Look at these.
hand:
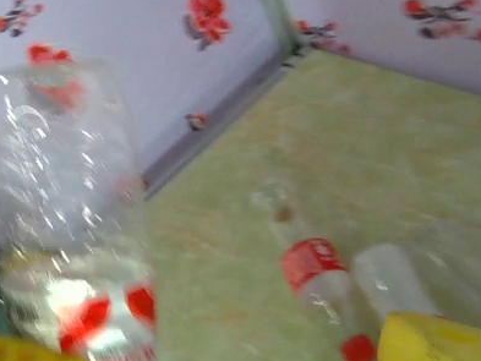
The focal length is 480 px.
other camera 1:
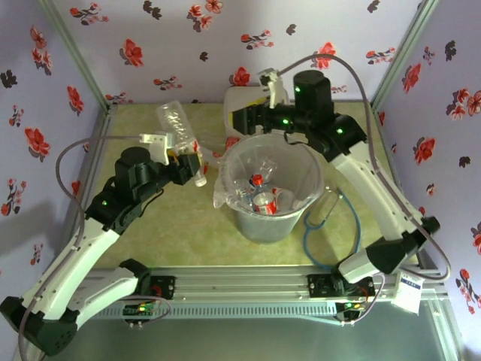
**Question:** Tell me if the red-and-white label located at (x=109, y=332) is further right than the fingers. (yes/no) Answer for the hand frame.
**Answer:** no

